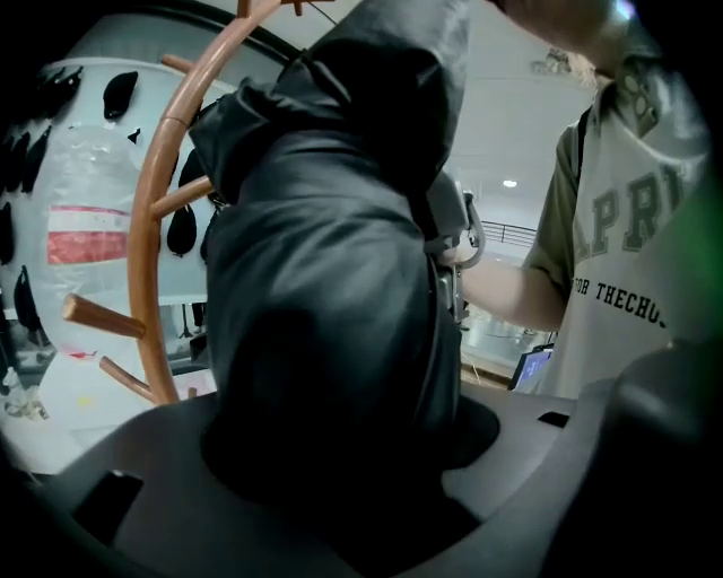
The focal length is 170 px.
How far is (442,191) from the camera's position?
7.1 centimetres

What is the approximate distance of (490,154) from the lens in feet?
5.066

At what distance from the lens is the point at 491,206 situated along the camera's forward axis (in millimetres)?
2290

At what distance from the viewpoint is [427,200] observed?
76mm

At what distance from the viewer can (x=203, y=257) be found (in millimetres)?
678

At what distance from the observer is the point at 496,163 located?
5.261 ft
